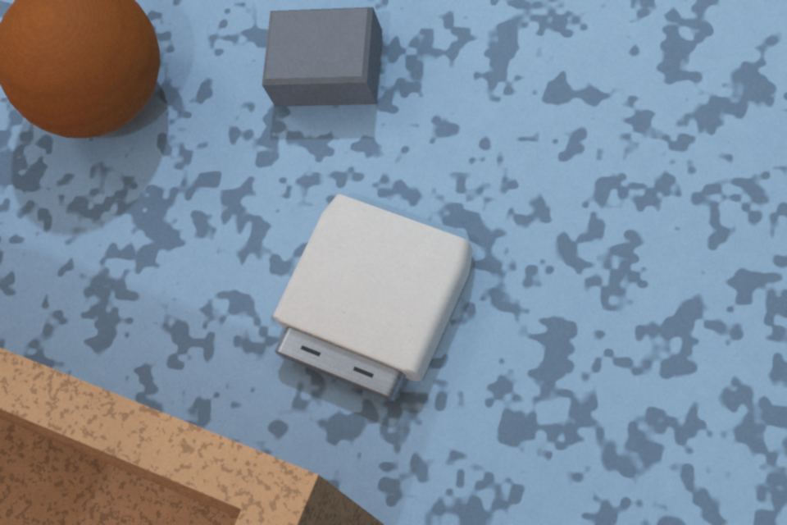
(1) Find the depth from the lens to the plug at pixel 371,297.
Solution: Approx. 0.318 m.
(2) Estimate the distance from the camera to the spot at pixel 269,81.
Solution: Approx. 0.339 m.
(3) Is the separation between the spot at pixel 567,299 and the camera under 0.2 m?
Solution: No.
